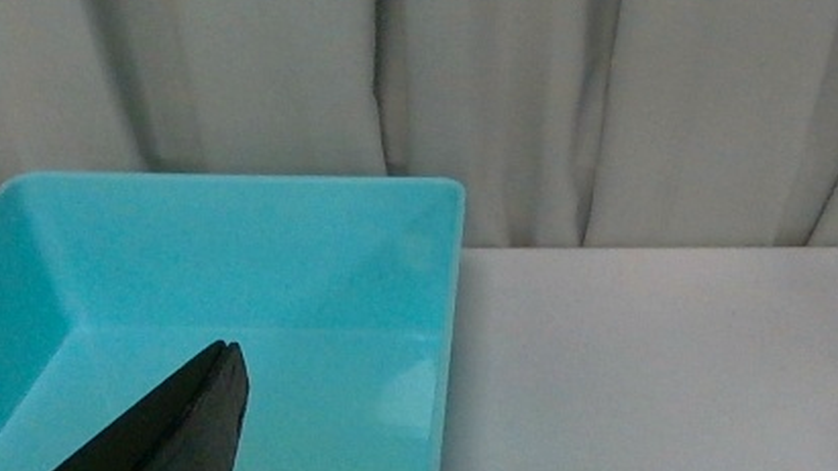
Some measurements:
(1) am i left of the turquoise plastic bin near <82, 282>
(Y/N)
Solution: N
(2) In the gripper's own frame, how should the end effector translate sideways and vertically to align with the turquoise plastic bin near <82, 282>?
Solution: 23.7 centimeters to the left, then 21.2 centimeters down
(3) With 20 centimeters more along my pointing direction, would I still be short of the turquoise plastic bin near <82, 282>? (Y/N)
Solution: Y
